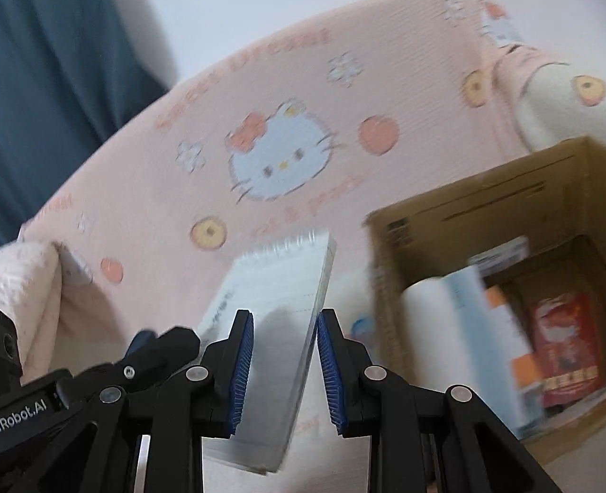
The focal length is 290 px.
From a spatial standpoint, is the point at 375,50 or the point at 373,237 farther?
the point at 375,50

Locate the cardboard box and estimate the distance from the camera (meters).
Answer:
(494, 215), 0.255 meters

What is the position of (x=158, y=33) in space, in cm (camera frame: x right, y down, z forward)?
(-28.3, -42.9, 41.3)

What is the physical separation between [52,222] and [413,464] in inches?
31.89

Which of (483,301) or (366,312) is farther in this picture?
(366,312)

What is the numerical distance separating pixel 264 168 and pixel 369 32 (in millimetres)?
306

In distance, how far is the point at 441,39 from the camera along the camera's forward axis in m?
0.37

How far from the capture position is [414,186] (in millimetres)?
472

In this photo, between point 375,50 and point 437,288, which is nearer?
point 437,288

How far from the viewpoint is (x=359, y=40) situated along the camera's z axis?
39.0 centimetres

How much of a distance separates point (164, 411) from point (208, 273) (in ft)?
1.64

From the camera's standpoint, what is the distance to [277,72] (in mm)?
415

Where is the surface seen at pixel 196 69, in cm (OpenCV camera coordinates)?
(-20.3, -34.8, 46.6)

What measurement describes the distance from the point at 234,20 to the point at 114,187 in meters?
0.41

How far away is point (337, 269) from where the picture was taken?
0.51 m

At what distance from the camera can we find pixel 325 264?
154 mm

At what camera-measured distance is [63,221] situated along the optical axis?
0.52 meters

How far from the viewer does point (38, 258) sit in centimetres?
47.1
